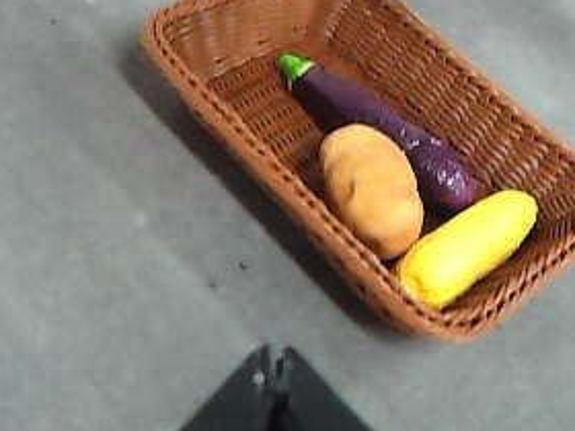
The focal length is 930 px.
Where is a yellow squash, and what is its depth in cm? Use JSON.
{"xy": [475, 241], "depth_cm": 55.5}
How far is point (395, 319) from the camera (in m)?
0.548
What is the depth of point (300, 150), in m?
0.646
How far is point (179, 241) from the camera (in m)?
0.573
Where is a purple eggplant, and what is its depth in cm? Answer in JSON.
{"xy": [337, 101], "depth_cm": 64.7}
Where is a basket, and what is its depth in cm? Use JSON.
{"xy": [315, 5], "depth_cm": 70.9}
